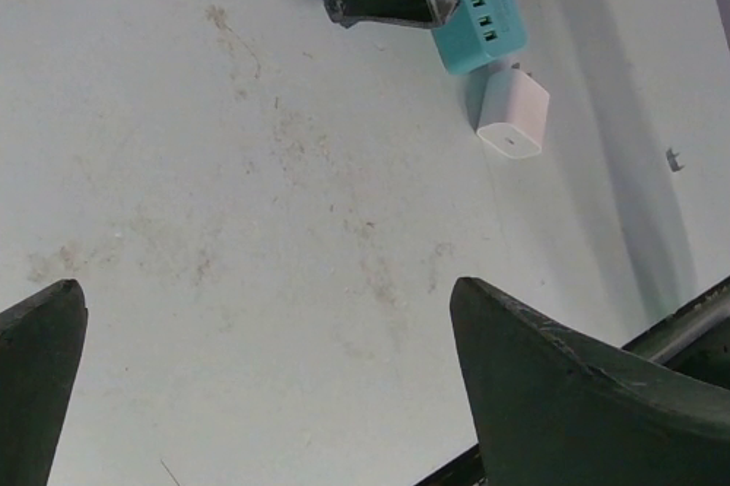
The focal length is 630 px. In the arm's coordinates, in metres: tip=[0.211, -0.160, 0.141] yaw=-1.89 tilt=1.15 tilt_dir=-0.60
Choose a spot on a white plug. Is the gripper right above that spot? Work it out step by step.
White plug: pixel (516, 97)
Where the gripper would land: (99, 309)
Gap right in the image ≈ 0.249 m
Gap up in the image ≈ 0.136 m
Image right, in the arm's axes = (cos(yaw), sin(yaw)) = (cos(-1.89), sin(-1.89)) = (-0.314, -0.949)
Image up, in the arm's axes = (-sin(yaw), cos(yaw)) = (0.949, -0.314)
Move = gap right × image right + gap up × image up = 0.249 × (-0.314, -0.949) + 0.136 × (0.949, -0.314) = (0.051, -0.279) m
Goal = tip + move = (0.211, -0.160) + (0.051, -0.279) = (0.262, -0.439) m
Length of the move = √(0.051² + (-0.279)²) = 0.284 m
Lined up (within 0.02 m)? 0.284 ≥ 0.02, so no
